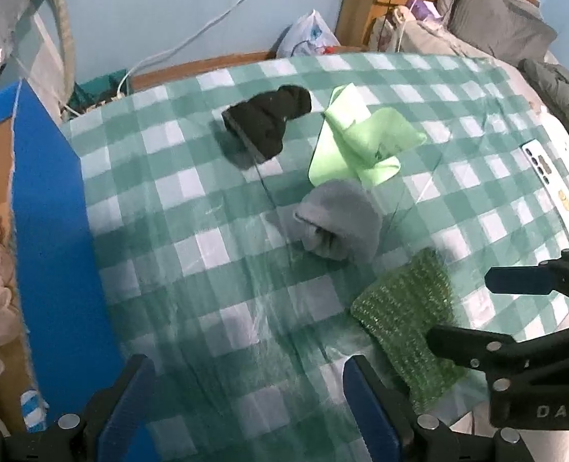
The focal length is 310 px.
1. Which of these is closer to the viewer: the spot at column 397, row 115 or the spot at column 328, row 361? Answer in a sentence.
The spot at column 328, row 361 sits closer.
2. For the log: distance between the spot at column 236, row 140 and the spot at column 99, row 231? Tell me briefly.
Just about 13.6 cm.
3. Which object lies further away from the lens, the spot at column 99, row 231 or the spot at column 190, row 154? Tell me briefly.
Farther: the spot at column 190, row 154
4. In three-dimensional space, how far apart are the spot at column 397, row 115 and the spot at column 52, row 241? Tell me briefly.
Looks like 25.3 cm.
5. Measure the spot at column 131, row 405 to the spot at column 190, row 154, straight line. Tell me briefly.
20.9 cm
6. Please tell me the depth of the spot at column 131, row 405 as seen from the camera. Tell me briefly.
About 7.6 cm.
7. camera to the spot at column 52, row 241 distance pls
Answer in a sentence.
Its depth is about 13.2 cm.
8. what is distance of the spot at column 236, row 140 to the camera
Answer in a sentence.
I'd say 25.7 cm.
